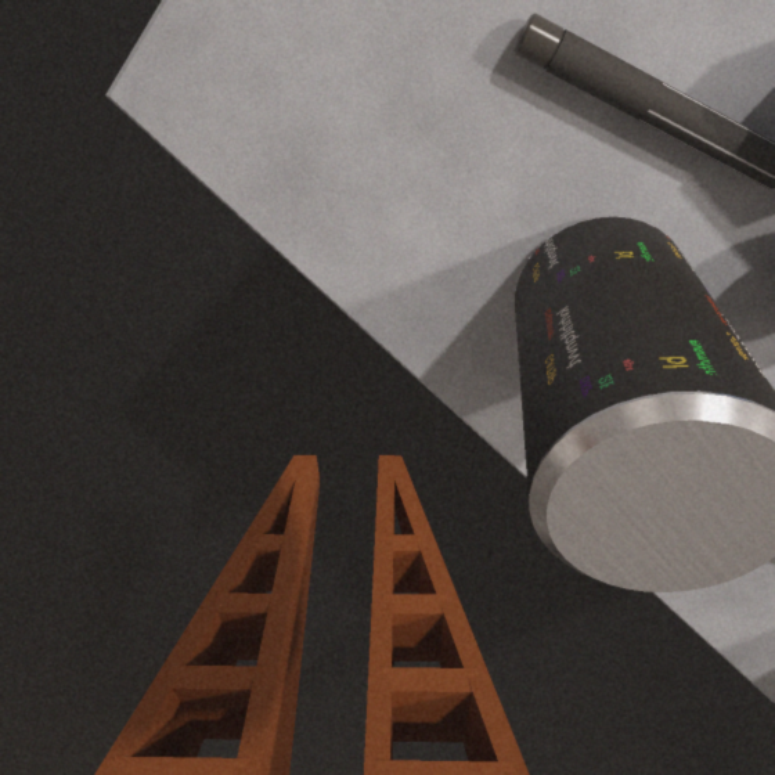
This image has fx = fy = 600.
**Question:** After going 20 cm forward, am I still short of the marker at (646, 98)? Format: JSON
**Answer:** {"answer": false}

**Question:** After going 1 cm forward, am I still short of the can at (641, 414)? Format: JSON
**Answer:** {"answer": true}

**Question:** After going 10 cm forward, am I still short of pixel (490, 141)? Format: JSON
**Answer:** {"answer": true}

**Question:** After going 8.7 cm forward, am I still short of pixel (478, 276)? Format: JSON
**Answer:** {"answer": true}

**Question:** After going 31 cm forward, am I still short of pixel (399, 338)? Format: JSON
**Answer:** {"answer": false}

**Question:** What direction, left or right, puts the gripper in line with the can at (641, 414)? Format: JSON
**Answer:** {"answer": "right"}

